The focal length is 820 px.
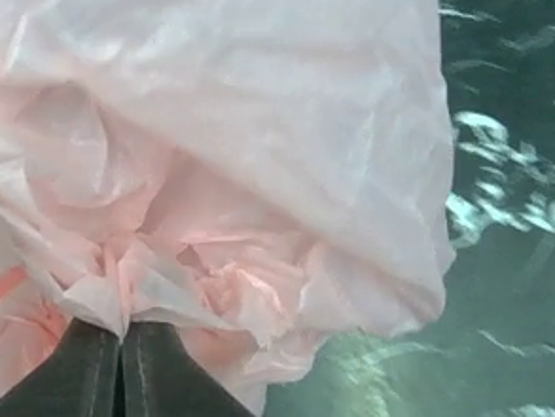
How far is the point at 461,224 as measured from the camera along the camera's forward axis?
0.381m

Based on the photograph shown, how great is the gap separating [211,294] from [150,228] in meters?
0.015

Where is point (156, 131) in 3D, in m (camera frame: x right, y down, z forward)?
(-0.018, -0.012, 0.122)

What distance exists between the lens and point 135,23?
0.118 m

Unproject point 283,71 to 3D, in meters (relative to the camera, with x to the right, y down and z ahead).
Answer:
(0.000, -0.021, 0.127)

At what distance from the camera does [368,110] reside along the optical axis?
5.39 inches

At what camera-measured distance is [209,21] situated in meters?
0.121

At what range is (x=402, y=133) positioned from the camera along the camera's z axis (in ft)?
0.466

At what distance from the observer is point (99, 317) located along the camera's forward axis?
0.120 meters

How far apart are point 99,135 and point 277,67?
0.096ft

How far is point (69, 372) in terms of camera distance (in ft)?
0.322

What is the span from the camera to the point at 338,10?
0.130m

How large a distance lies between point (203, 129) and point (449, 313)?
26.9cm

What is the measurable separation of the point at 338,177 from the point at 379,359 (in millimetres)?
245

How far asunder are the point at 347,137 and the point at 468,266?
0.837 ft

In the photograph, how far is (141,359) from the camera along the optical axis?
4.15 inches

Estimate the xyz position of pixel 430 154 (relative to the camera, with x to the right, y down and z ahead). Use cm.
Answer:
(2.5, -0.9, 14.7)
